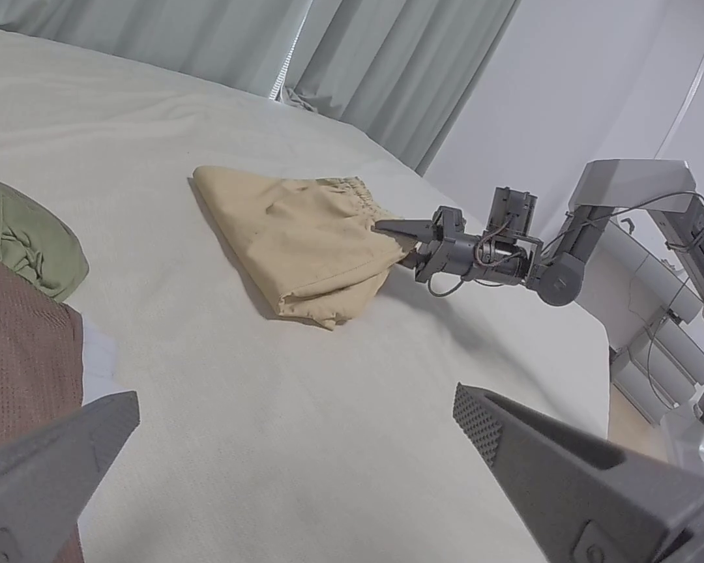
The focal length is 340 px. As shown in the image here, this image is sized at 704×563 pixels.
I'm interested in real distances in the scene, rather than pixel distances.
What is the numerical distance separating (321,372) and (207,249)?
172mm

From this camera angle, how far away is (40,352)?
13.3cm

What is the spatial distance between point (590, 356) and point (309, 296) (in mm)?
773

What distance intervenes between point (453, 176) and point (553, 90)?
0.864m

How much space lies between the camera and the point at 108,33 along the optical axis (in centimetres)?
68.5

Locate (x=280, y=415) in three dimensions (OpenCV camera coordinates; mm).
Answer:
(-51, 102, 248)

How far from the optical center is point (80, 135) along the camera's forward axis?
0.336m

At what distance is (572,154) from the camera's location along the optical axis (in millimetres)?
1843

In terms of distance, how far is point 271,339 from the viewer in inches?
11.75

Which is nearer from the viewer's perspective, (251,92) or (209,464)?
(209,464)

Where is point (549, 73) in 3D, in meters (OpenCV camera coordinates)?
(1.300, -1.229, 1.756)

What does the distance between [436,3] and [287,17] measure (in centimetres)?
88.9

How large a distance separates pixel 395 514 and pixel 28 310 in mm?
281

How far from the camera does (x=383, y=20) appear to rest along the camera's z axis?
126.7 centimetres

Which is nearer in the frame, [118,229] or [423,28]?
[118,229]

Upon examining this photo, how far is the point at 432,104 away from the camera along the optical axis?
1.927 metres

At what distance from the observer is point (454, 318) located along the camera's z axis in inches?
20.50

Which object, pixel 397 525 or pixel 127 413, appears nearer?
pixel 127 413

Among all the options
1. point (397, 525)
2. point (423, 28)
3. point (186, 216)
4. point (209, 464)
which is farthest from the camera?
point (423, 28)

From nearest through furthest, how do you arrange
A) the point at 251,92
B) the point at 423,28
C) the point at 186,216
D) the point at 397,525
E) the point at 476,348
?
1. the point at 397,525
2. the point at 186,216
3. the point at 476,348
4. the point at 251,92
5. the point at 423,28

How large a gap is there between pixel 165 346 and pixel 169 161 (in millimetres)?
317

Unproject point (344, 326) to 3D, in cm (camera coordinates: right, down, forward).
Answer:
(-0.8, 4.8, 37.1)

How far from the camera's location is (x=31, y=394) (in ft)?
0.387
